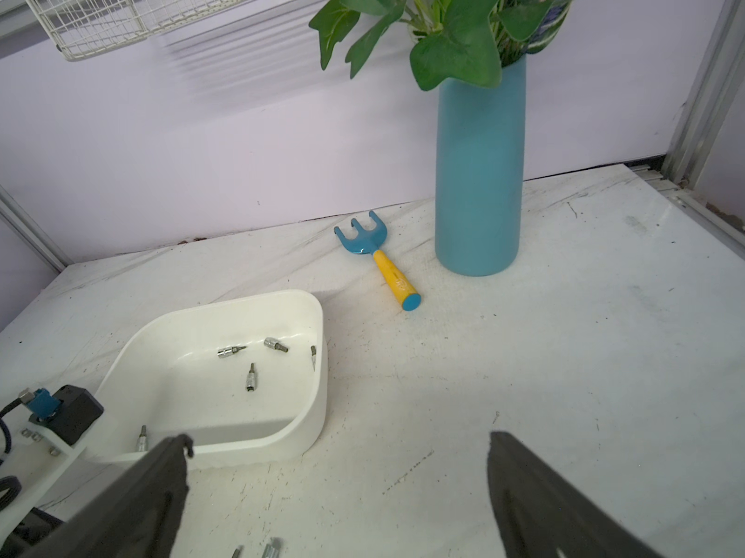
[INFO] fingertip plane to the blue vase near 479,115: 249 millimetres
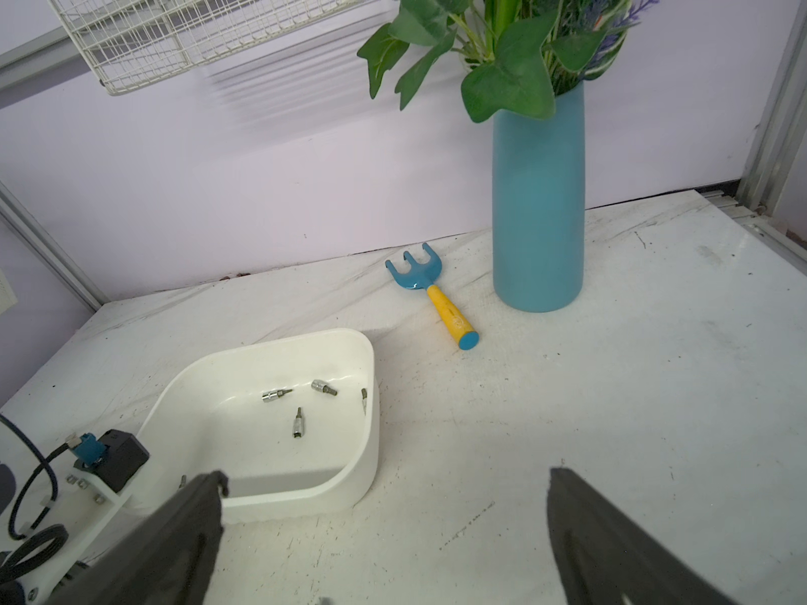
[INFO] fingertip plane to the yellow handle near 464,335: 254 millimetres
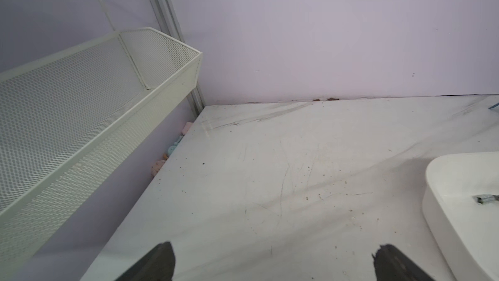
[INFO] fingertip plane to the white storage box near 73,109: 206 millimetres
